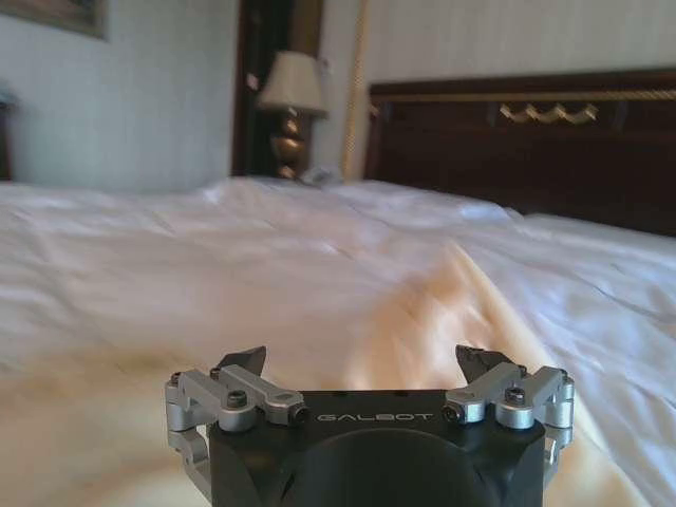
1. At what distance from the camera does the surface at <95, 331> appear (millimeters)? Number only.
471
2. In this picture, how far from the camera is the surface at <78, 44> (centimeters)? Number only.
278.4
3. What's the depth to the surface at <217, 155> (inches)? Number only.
141.9
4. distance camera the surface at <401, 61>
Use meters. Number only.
2.137
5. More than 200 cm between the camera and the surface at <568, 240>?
no
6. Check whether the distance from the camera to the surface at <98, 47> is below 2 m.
no
